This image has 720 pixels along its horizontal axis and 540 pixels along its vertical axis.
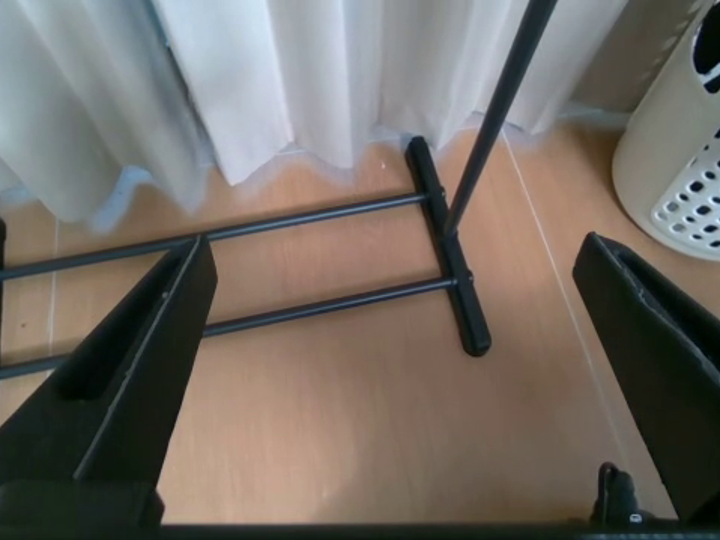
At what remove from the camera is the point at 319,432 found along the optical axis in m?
0.730

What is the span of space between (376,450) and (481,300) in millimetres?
295

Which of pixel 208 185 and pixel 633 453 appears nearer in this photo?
pixel 633 453

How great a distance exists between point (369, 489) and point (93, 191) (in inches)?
24.80

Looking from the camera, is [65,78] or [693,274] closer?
[65,78]

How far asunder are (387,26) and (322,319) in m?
0.450

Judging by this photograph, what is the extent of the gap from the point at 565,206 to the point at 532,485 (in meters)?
0.482

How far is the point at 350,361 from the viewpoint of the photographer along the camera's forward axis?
2.534ft

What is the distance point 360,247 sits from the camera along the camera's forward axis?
85.1 centimetres

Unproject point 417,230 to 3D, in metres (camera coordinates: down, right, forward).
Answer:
(-0.069, 0.100, 0.867)

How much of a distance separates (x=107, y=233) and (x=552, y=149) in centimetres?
82.7

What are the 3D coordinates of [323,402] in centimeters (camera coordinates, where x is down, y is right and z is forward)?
(19.9, -5.4, 74.7)

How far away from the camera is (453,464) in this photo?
0.718 metres

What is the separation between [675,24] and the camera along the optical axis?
2.529 ft

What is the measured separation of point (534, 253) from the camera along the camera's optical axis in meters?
0.857

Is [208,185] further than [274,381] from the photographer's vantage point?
Yes

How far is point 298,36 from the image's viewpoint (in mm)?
641

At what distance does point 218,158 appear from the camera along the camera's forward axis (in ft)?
2.500

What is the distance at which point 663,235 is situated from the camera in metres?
0.838

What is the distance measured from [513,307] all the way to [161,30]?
64.1cm

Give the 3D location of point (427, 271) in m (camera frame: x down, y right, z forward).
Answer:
(0.002, 0.115, 0.837)
